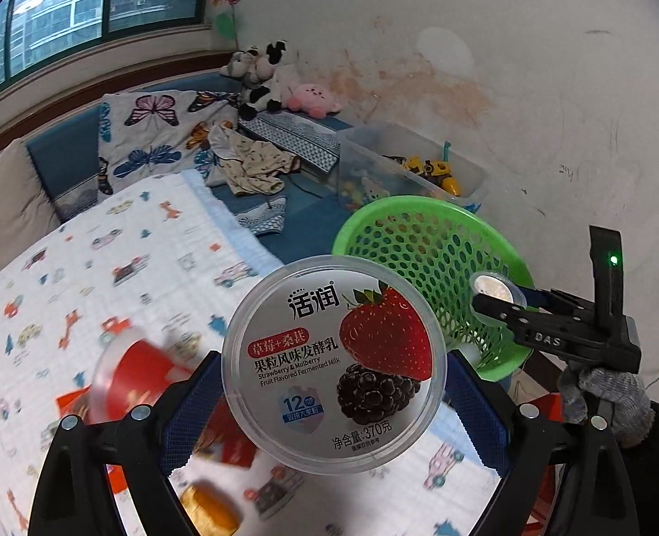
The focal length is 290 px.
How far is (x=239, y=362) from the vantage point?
0.100m

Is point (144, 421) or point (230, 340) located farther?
point (230, 340)

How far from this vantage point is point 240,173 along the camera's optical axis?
0.935 metres

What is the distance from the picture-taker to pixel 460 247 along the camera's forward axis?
1.350ft

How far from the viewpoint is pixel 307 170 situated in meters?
1.036

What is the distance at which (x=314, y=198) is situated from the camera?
37.68 inches

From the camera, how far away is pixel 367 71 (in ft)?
2.902

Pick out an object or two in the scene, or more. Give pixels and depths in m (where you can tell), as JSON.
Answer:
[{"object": "sheet", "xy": [101, 285], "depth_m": 0.263}, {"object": "large clear yogurt tub", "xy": [333, 363]}, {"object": "orange packet", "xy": [208, 512]}, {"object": "red cup", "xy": [135, 376], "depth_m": 0.141}, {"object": "green mesh basket", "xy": [431, 256]}]

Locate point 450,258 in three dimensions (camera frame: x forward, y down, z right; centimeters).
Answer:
(43.5, -1.5, 19.5)

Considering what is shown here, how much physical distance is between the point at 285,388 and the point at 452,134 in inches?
38.01

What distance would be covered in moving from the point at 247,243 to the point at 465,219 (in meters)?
0.308

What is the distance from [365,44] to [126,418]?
118.0cm

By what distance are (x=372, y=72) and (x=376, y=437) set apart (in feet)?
3.682

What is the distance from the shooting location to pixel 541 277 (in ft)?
2.624

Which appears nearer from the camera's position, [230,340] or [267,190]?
[230,340]

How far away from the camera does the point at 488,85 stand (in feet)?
2.097

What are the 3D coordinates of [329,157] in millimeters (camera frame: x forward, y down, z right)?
(925, -375, 0)

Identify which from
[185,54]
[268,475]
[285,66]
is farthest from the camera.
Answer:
[185,54]
